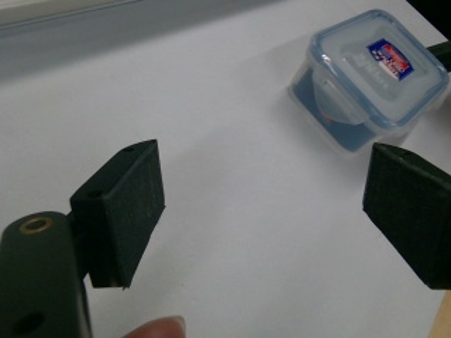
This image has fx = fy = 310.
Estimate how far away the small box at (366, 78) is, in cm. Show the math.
True size ≈ 9.2 cm
Edge pixels: (322, 31), (410, 126)
Apparent size = √((410 - 322)² + (126 - 31)²) = 129 px
Depth = focal length · true size / apparent size = 310 · 9.2 / 129 = 22.1 cm
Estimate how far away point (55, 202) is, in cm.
15.2
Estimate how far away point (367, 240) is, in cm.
21.5
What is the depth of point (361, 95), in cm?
20.4
